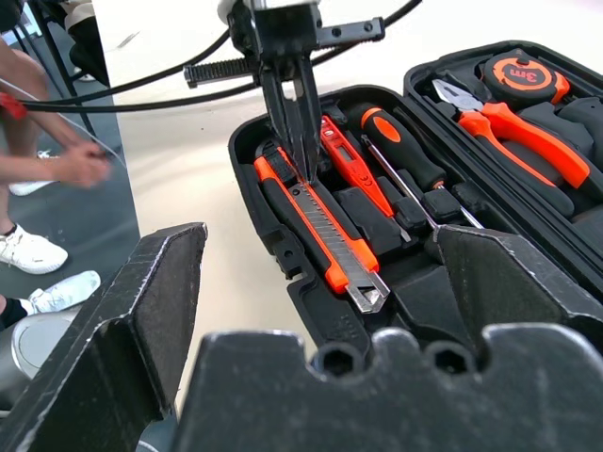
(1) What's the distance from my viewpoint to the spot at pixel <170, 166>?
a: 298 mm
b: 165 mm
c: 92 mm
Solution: a
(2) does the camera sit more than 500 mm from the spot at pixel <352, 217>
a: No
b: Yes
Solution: a
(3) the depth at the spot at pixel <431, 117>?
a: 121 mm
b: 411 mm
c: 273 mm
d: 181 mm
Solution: c
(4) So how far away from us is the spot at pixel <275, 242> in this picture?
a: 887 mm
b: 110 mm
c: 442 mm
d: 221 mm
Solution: d
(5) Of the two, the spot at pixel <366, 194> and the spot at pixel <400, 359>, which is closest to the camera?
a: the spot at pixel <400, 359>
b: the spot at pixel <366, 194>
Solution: a
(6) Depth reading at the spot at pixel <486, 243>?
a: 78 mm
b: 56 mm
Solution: a
